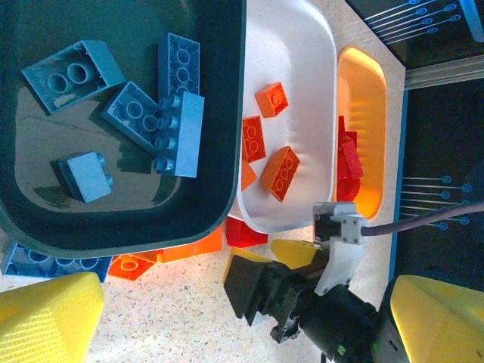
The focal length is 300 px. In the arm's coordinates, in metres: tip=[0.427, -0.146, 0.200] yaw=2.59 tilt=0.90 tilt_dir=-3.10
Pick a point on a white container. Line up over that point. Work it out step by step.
White container: at (290, 41)
Going straight down, the gripper lands at: (80, 225)
Error right in the picture ≈ 0.240 m
Error up in the picture ≈ 0.204 m
Picture right, in the arm's axes = (cos(yaw), sin(yaw)) = (cos(2.59), sin(2.59)) = (-0.852, 0.524)
Picture up, in the arm's axes = (-sin(yaw), cos(yaw)) = (-0.524, -0.852)
Move = error right · picture right + error up · picture up = 0.240 · (-0.852, 0.524) + 0.204 · (-0.524, -0.852) = (-0.311, -0.048) m
Target = tip + move = (0.427, -0.146) + (-0.311, -0.048) = (0.116, -0.194) m
Distance to move = √((-0.311)² + (-0.048)²) = 0.315 m
Lined up already (within 0.02 m)? 0.315 ≥ 0.02, so no
